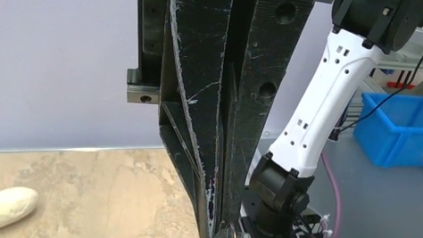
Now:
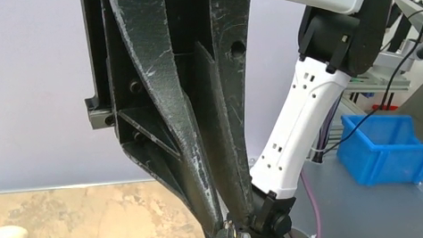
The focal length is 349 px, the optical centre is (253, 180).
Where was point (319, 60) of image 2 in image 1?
[355, 33]
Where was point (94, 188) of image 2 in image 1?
[104, 152]
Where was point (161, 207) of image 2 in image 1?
[172, 176]
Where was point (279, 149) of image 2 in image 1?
[305, 126]
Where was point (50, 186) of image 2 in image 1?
[60, 147]
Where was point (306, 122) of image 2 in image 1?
[334, 100]
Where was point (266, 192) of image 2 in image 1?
[288, 169]
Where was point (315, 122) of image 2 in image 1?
[343, 100]
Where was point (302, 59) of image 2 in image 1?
[335, 31]
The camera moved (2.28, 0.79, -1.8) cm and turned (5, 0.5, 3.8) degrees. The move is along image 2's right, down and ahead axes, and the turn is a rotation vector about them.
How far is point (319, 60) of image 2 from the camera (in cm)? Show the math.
Same point in image 1: (355, 33)
Lens distortion: small
With the camera's turn undone = (355, 33) rotated by (-5, -0.5, -3.8) degrees = (340, 62)
Disparity in x = 340 − 319 = 21 px
Pixels from centre = 340 − 253 = 87 px
Depth = (focal length × move right − pixels from centre × move ahead) ÷ disparity = (349 × 2.28 − 87 × (-1.8)) ÷ 21 = (795.72 − (-156.6)) ÷ 21 = 952.32 ÷ 21 = 45.3 cm
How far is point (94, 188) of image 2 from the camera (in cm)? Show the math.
Same point in image 1: (104, 152)
Lens distortion: small
With the camera's turn undone = (104, 152) rotated by (-5, -0.5, -3.8) degrees = (100, 192)
Disparity in x = 100 − 94 = 6 px, too small to triangulate
Depth ≈ 69.9 cm
